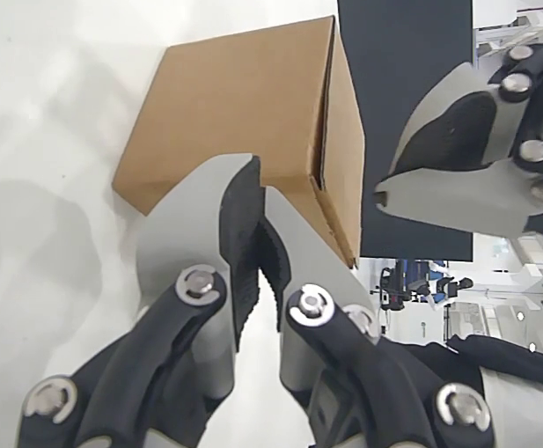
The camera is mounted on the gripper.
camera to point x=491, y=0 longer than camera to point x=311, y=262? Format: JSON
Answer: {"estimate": true}
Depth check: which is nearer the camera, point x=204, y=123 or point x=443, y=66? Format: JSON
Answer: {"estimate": "point x=204, y=123"}
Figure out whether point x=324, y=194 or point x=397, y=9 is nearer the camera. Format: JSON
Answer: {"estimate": "point x=324, y=194"}
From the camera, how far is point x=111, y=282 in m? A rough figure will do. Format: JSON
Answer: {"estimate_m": 0.17}
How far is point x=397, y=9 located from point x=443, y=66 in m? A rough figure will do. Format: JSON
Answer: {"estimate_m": 0.18}
